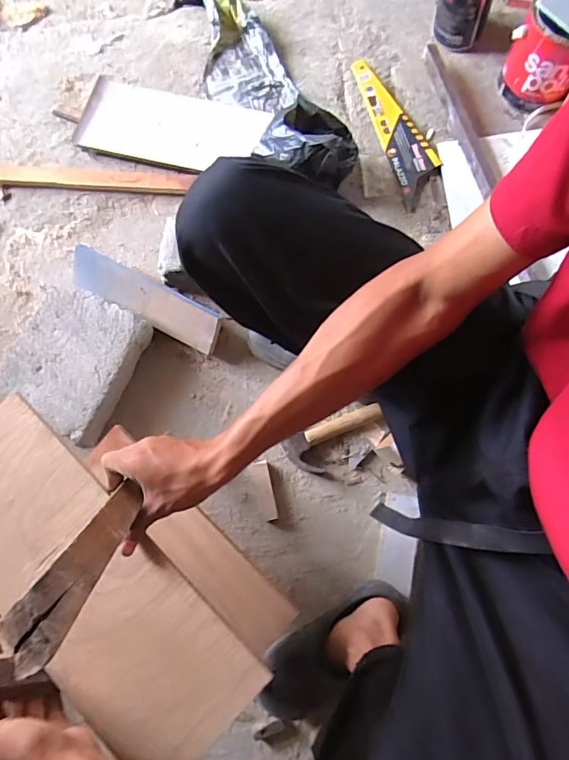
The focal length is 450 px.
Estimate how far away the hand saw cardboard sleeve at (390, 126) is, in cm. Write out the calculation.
Edges: (355, 61), (414, 212)
Physical size: about 34.8 cm
Apparent size = sqrt((414 - 355)^2 + (212 - 61)^2) = 162 px
Depth = focal length * physical size / apparent size = 450 * 34.8 / 162 = 96.7 cm
